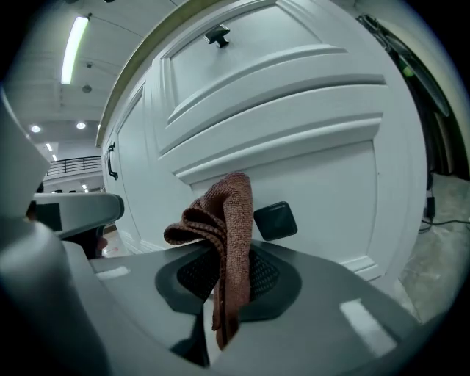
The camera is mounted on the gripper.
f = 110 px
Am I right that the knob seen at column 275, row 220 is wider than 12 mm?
yes
